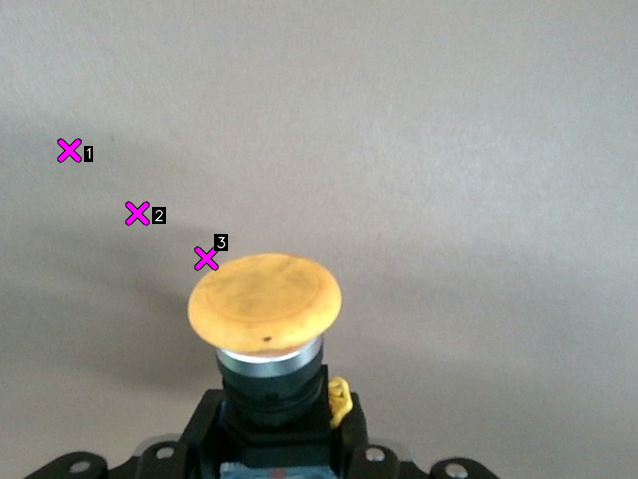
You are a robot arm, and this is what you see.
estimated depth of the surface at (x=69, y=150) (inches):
8
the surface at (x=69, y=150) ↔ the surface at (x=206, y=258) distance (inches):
3
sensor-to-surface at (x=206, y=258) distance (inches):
8
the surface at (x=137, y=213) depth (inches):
8
